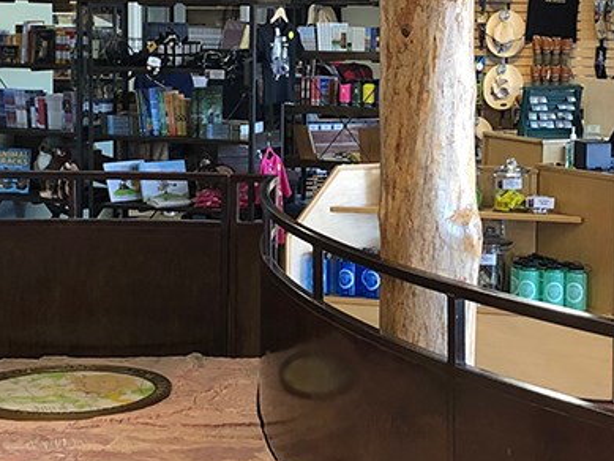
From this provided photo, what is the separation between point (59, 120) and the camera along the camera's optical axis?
39.8 ft

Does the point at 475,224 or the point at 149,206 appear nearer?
the point at 475,224

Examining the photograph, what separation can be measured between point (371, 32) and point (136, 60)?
1.95 meters

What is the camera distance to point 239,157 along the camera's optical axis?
12.0 m

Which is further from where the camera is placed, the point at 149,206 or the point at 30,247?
the point at 149,206

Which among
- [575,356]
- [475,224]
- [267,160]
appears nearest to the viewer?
[475,224]

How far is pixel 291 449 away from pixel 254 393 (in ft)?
4.76

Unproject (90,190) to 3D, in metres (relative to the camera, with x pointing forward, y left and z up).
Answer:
(11.70, 1.51, 0.28)

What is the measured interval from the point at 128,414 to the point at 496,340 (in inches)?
71.8

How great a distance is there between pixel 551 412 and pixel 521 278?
11.5 feet

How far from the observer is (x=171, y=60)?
39.1 feet

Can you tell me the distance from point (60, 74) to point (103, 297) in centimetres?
471

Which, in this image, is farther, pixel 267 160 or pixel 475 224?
pixel 267 160

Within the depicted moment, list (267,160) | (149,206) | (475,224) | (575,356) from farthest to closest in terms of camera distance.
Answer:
(149,206)
(267,160)
(575,356)
(475,224)

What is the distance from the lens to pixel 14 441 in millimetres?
6670

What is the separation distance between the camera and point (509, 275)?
797 centimetres

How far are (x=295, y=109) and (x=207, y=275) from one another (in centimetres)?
398

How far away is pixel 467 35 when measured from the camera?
5905 mm

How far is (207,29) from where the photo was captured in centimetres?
1231

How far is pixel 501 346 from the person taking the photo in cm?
783

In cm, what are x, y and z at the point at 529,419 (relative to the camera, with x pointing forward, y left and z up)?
(440, -60, -50)

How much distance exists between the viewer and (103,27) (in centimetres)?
1198

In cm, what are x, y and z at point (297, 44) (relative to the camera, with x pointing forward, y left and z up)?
(1225, 7, 135)
